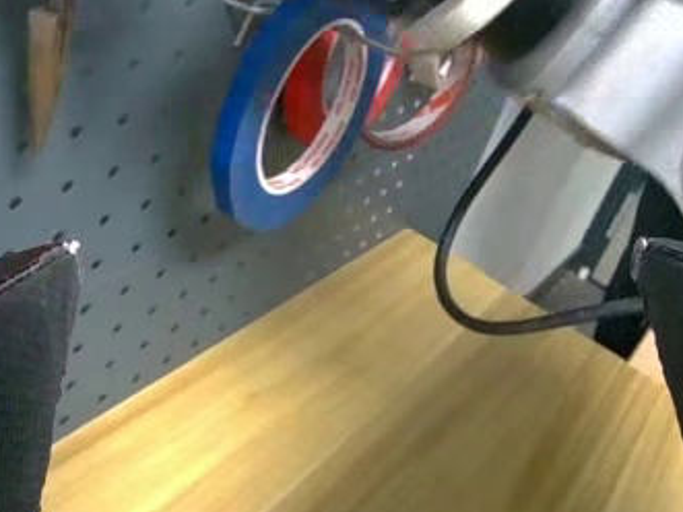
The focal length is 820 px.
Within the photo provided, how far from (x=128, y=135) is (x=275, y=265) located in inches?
7.98

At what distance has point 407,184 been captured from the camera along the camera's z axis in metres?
0.628

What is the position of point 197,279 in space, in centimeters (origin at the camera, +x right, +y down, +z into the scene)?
(-8.0, 1.3, 44.3)

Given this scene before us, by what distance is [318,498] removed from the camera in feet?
1.421

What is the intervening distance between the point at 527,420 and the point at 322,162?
0.766ft

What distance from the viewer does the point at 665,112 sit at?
9.15 inches

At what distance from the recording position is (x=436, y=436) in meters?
0.500

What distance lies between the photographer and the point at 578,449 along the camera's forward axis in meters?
0.533

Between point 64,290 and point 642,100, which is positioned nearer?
point 64,290

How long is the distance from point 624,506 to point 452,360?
5.33 inches

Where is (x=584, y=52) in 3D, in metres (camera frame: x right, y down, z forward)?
(0.067, -0.057, 0.227)

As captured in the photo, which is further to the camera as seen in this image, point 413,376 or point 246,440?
point 413,376

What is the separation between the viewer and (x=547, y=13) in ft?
0.731

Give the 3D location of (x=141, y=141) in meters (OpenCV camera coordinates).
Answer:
(-0.085, -0.049, 0.338)

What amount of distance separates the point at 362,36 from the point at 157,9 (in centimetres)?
10.1

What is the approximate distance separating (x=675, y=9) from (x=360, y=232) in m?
0.392

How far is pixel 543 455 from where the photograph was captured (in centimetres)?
51.8

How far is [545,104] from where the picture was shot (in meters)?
0.239

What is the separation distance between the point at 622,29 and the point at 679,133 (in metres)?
0.035

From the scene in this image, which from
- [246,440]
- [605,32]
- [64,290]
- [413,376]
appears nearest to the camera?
[64,290]

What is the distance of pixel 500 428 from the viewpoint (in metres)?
0.524

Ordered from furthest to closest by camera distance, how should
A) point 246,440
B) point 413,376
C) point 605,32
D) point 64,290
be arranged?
point 413,376 → point 246,440 → point 605,32 → point 64,290
